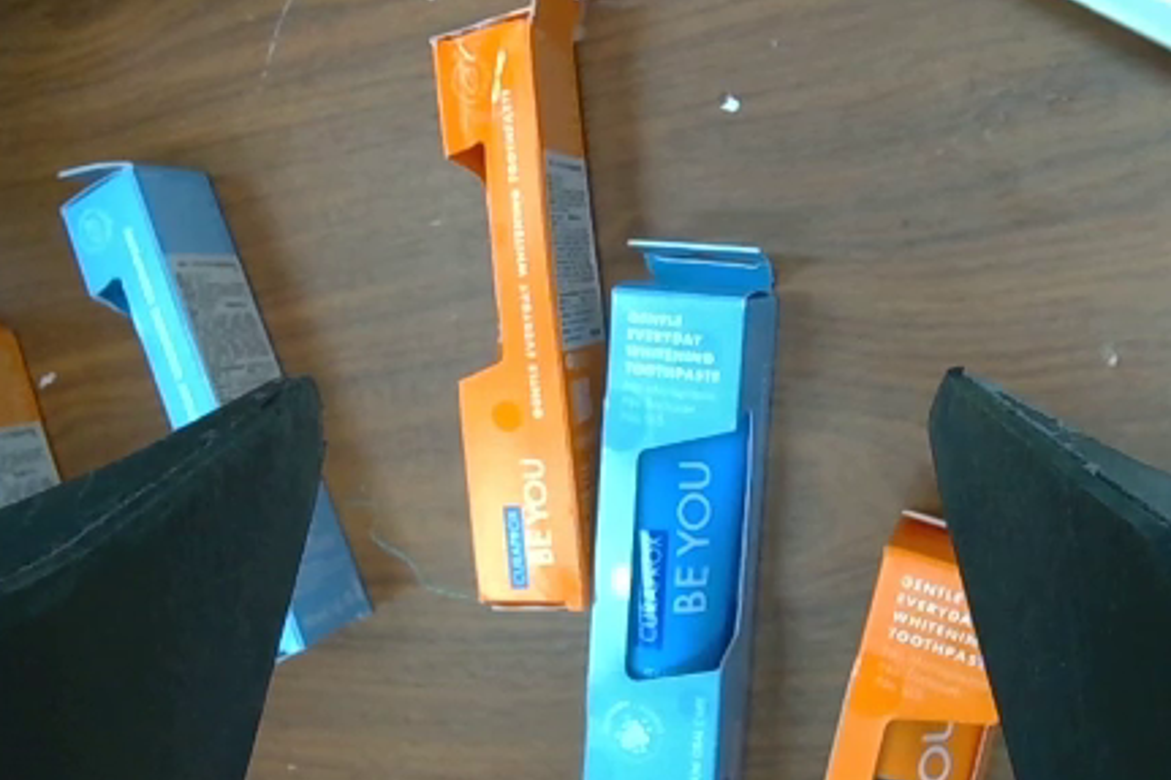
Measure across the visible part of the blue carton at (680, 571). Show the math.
Actual size ≈ 4.4 cm
Endpoints: (596, 566), (756, 576)
Size in pixels = √((756 - 596)² + (576 - 566)²) = 160 px
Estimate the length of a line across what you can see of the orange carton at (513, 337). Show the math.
Actual size ≈ 16.0 cm
Endpoints: (502, 604), (527, 9)
Size in pixels = √((527 - 502)² + (604 - 9)²) = 596 px
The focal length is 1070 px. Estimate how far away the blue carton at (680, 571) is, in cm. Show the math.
Depth = focal length × actual size / size in pixels = 1070 × 4.4 / 160 = 29.4 cm
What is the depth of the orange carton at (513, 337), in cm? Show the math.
Depth = focal length × actual size / size in pixels = 1070 × 16.0 / 596 = 28.7 cm
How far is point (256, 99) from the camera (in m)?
0.361
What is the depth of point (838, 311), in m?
0.294
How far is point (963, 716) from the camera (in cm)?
25.2
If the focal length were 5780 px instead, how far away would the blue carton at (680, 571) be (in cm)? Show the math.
Depth = focal length × actual size / size in pixels = 5780 × 4.4 / 160 = 159.0 cm
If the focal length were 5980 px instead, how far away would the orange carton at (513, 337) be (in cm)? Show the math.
Depth = focal length × actual size / size in pixels = 5980 × 16.0 / 596 = 160.5 cm
